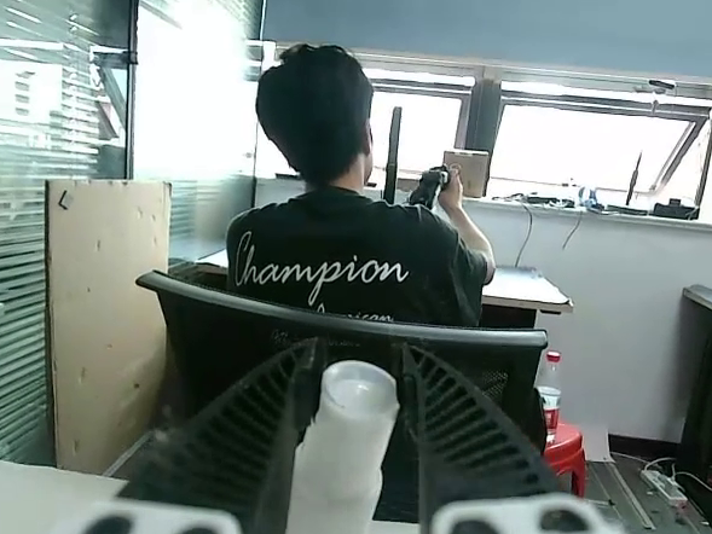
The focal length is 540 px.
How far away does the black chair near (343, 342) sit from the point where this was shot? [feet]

2.0

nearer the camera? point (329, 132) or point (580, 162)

point (329, 132)

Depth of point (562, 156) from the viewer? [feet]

7.5

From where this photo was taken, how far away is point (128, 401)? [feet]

4.8

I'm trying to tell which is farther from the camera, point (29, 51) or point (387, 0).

point (387, 0)

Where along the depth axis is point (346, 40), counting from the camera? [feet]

6.9

